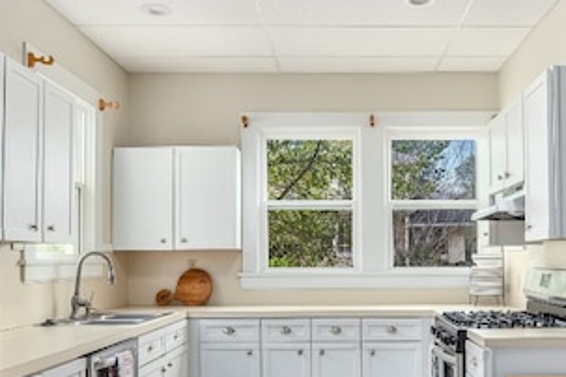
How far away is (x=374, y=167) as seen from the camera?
4985 millimetres

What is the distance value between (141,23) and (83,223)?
132 cm

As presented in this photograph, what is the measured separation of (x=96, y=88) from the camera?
4.50 metres

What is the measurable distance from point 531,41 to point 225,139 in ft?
7.45

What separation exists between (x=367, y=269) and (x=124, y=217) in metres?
1.83

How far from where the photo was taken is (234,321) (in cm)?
432

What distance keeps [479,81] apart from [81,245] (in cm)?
311

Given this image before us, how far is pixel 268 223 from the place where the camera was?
16.6 ft

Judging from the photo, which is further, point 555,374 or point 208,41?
point 208,41

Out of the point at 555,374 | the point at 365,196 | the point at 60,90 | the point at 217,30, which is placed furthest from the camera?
the point at 365,196

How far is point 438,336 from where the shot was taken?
355 cm

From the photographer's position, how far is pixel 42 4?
3754 mm

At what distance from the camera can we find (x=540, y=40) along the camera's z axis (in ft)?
12.8

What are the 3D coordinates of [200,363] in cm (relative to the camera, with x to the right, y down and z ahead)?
(-54, 117, 432)

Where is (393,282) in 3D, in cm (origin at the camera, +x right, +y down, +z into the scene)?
(84, 72, 486)

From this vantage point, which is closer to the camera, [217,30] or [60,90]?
[60,90]

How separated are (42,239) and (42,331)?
451 mm

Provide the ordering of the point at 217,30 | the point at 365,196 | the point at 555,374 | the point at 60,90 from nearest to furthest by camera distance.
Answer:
the point at 555,374
the point at 60,90
the point at 217,30
the point at 365,196

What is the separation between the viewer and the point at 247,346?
4.30 metres

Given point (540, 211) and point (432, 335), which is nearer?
point (540, 211)

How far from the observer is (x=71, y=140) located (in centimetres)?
364

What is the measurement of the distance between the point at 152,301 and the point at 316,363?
142 centimetres

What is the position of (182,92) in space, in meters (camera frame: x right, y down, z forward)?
(-0.76, -0.72, 5.13)
